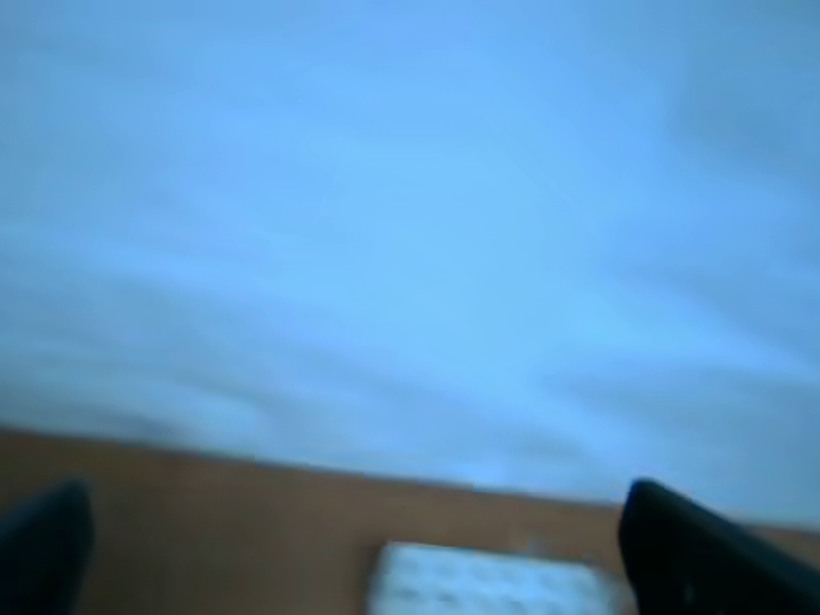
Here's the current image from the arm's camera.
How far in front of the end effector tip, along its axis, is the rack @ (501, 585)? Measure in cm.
Looks like 22.5 cm.
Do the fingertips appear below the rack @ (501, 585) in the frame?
No.
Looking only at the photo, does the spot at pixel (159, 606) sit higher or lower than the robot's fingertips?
In the photo, the spot at pixel (159, 606) appears lower than the robot's fingertips.
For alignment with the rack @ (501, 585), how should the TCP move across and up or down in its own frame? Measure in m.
The gripper should go 0.110 m to the right and 0.314 m down.
